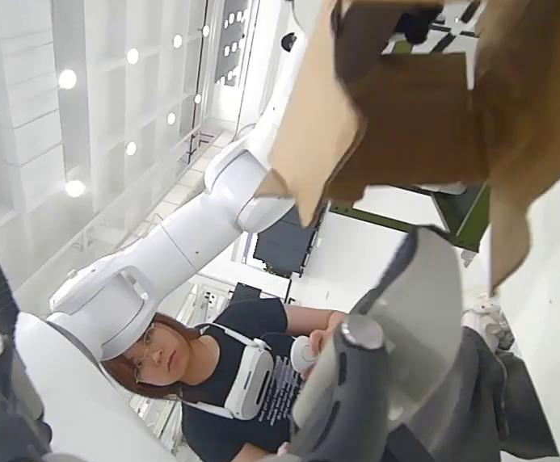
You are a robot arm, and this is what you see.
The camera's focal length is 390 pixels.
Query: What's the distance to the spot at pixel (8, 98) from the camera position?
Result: 342.2 centimeters
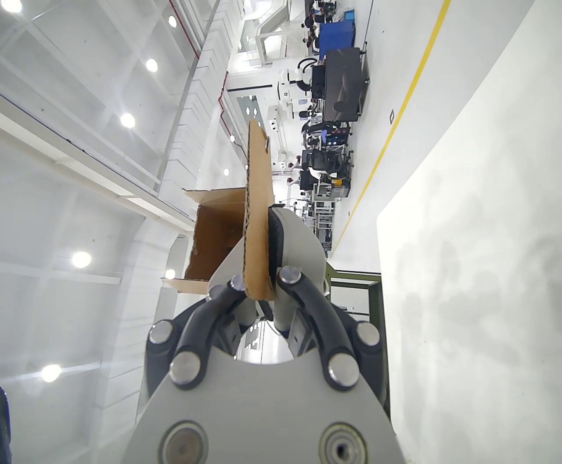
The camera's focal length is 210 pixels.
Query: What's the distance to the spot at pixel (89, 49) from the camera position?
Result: 296.8 centimeters
